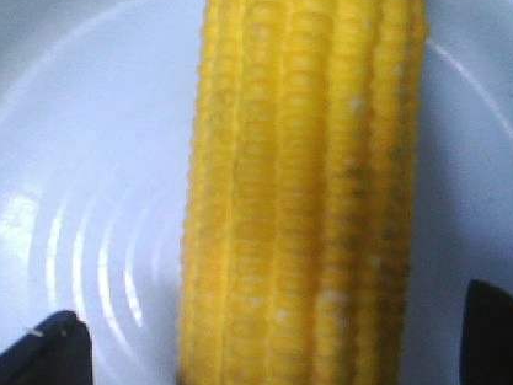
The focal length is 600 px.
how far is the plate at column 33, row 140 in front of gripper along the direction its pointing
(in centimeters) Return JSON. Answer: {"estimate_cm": 5.6}
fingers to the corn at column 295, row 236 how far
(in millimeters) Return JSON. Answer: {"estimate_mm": 24}
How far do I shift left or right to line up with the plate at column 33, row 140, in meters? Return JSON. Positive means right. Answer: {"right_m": -0.065}
